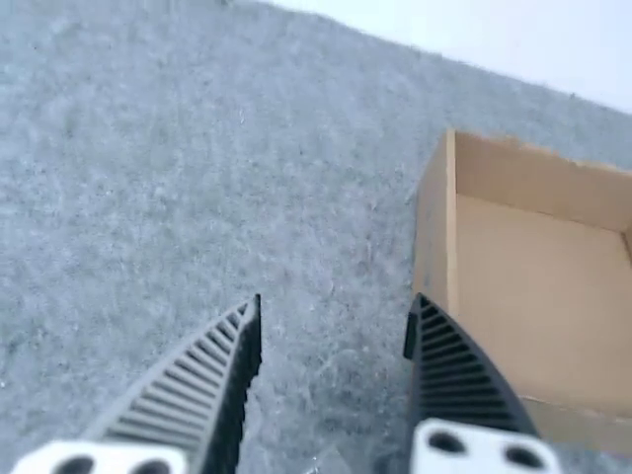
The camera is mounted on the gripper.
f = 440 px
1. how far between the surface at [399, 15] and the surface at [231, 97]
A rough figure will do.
roughly 0.18m
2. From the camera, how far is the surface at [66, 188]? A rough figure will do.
roughly 0.25m
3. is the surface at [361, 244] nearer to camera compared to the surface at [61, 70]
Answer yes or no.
yes
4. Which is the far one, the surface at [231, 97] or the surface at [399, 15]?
the surface at [399, 15]
